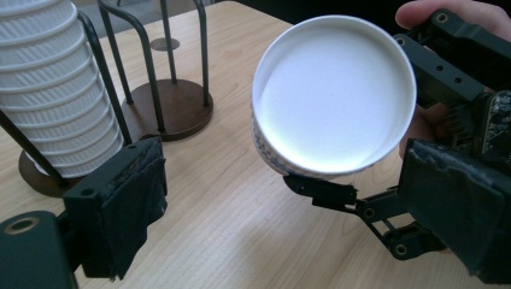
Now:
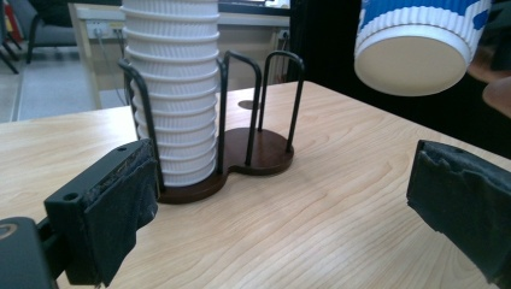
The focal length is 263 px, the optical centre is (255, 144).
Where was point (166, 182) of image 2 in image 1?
[64, 175]
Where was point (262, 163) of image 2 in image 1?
[178, 125]
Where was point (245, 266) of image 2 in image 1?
[166, 248]
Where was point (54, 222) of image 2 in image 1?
on the gripper
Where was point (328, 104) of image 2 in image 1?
[254, 30]
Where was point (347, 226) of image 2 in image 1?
[267, 182]
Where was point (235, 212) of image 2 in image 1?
hidden
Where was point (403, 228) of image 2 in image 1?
hidden
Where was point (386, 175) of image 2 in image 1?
hidden
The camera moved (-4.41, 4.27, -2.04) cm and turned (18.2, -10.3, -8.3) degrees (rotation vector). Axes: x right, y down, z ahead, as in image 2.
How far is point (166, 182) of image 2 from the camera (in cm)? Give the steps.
Match in image 1: (64, 175)
Lens distortion: small
Without the rotation = (64, 175) rotated by (-18.2, 10.3, 8.3) degrees = (110, 233)
Parallax in x = 110 − 166 = -56 px
Pixels from centre = 110 − 255 = -145 px
Depth = (focal length × move right − pixels from centre × move ahead) / parallax = (263 × (-4.41) − (-145) × (-2.04)) / (-56) = (-1159.83 − 295.8) / (-56) = -1455.63 / (-56) = 26.0 cm
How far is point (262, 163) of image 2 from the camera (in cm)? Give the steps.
Match in image 1: (178, 125)
Lens distortion: small
Without the rotation = (178, 125) rotated by (-18.2, 10.3, 8.3) degrees = (224, 201)
Parallax in x = 224 − 262 = -38 px
Pixels from centre = 224 − 255 = -31 px
Depth = (focal length × move right − pixels from centre × move ahead) / parallax = (263 × (-4.41) − (-31) × (-2.04)) / (-38) = (-1159.83 − 63.24) / (-38) = -1223.07 / (-38) = 32.2 cm
